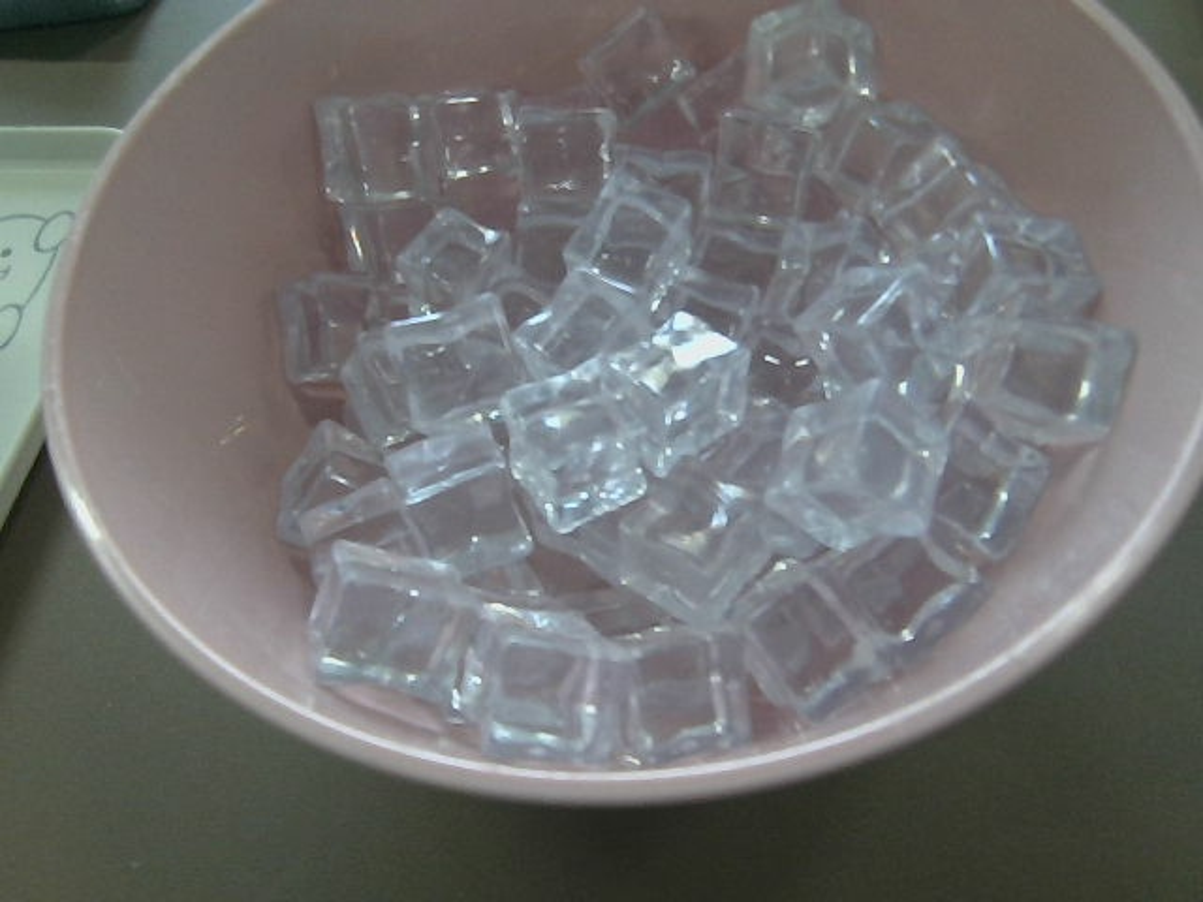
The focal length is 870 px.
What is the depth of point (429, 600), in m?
0.15
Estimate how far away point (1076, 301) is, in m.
0.17
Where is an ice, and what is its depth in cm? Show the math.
Position in the image: (453, 480)
Edge pixels: (434, 436), (489, 568)
Size in pixels = sqrt((489 - 434)^2 + (568 - 436)^2) = 143 px
Actual size ≈ 2.9 cm
Distance = focal length * actual size / size in pixels = 870 * 2.9 / 143 = 17.6 cm
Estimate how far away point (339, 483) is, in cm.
18.4
